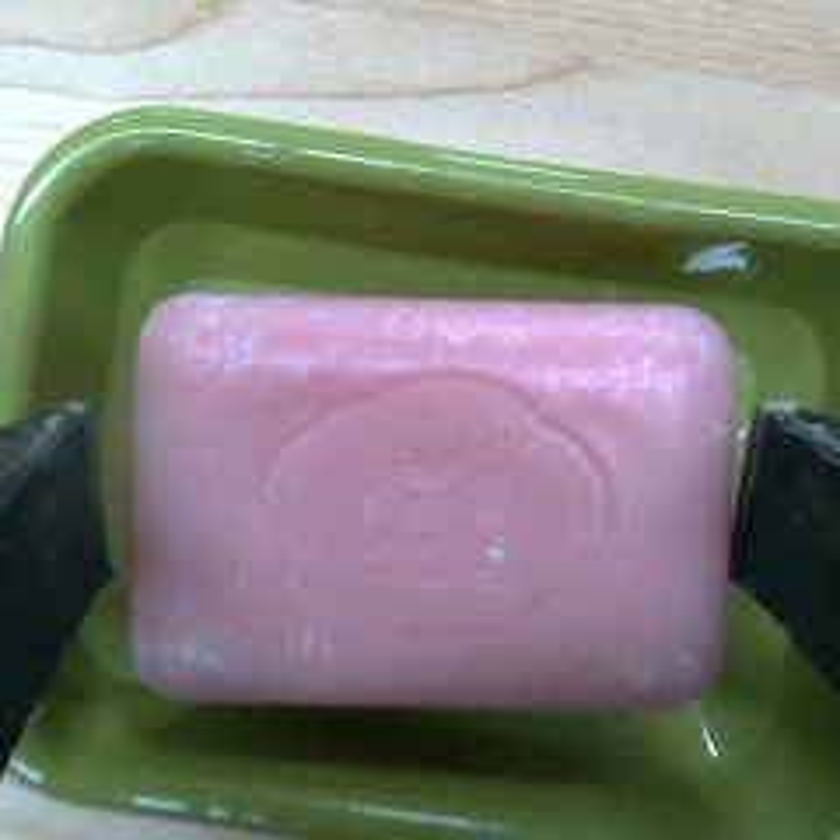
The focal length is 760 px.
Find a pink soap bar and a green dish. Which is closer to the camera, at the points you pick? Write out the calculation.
Pink soap bar: at (432, 470), depth ≈ 7.5 cm
Green dish: at (180, 201), depth ≈ 10.4 cm
Compare the depths: 7.5 < 10.4
Closer to the camera: pink soap bar
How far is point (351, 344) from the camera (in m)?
0.075
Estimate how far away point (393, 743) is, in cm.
10.9
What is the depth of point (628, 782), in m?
0.109
